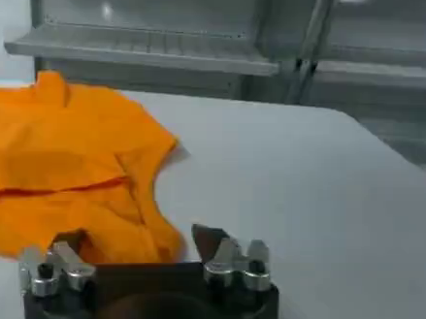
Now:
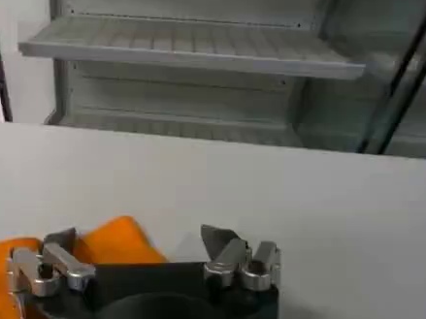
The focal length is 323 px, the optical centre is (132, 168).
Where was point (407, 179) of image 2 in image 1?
[242, 109]
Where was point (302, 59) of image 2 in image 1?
[232, 60]
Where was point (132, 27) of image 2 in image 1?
[101, 34]
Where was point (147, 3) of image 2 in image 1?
[115, 15]
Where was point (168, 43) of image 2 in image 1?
[129, 45]
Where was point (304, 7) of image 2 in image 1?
[241, 21]
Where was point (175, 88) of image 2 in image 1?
[139, 88]
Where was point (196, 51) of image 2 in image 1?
[151, 52]
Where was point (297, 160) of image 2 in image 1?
[181, 100]
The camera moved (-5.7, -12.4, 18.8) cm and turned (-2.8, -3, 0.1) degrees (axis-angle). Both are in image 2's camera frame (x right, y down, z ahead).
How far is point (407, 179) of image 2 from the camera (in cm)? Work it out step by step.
Same point in image 1: (242, 109)
Lens distortion: small
Corrected for the turn = (242, 109) rotated by (2.8, 3, -0.1) degrees = (262, 91)
Disparity in x = 262 - 407 = -145 px
Pixels from centre = 262 - 132 = 130 px
Depth = (focal length · move right - pixels from centre · move ahead) / disparity = (323 · (-5.7) - 130 · 18.8) / (-145) = (-1841.1 - 2444) / (-145) = -4285.1 / (-145) = 29.6 cm
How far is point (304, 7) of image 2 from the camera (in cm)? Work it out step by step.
Same point in image 1: (241, 21)
Lens distortion: small
Corrected for the turn = (241, 21) rotated by (2.8, 3, -0.1) degrees = (263, -2)
Disparity in x = 263 - 304 = -41 px
Pixels from centre = 263 - 132 = 131 px
Depth = (focal length · move right - pixels from centre · move ahead) / disparity = (323 · (-5.7) - 131 · 18.8) / (-41) = (-1841.1 - 2462.8) / (-41) = -4303.9 / (-41) = 105.0 cm
